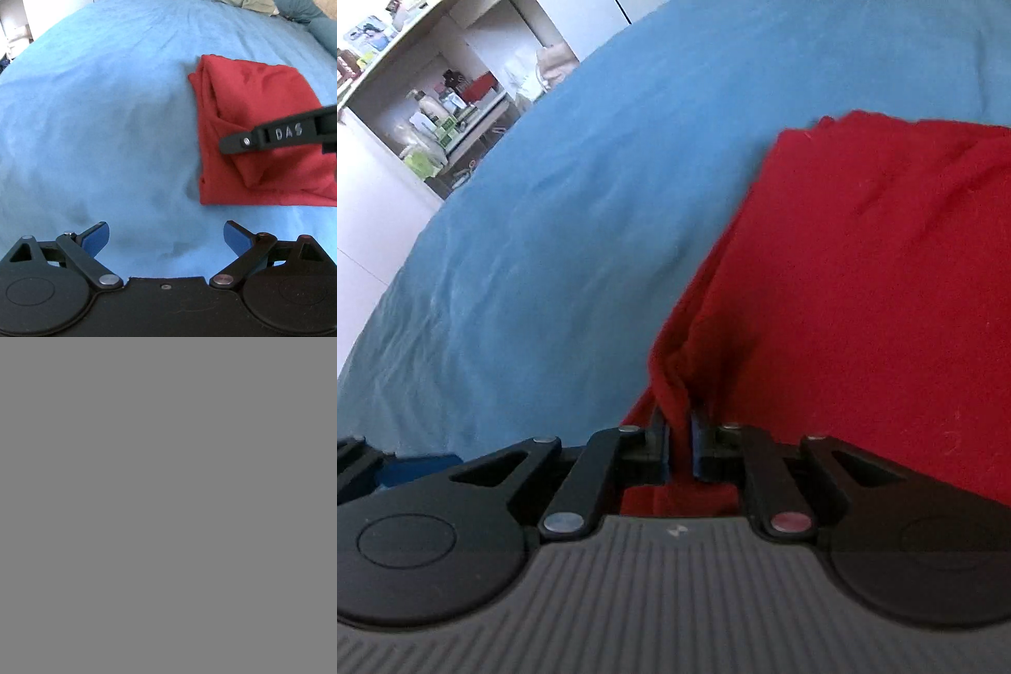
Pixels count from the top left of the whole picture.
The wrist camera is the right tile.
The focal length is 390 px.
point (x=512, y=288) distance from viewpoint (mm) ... 296
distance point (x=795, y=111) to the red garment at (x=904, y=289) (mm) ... 205
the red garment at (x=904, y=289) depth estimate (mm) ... 143
